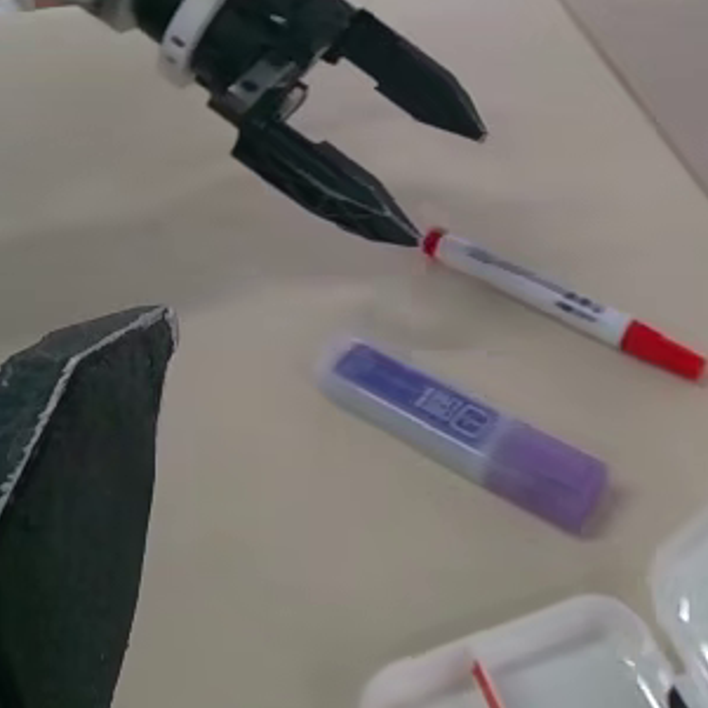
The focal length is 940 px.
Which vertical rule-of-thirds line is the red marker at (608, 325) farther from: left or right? left
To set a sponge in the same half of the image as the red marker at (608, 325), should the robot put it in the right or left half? right
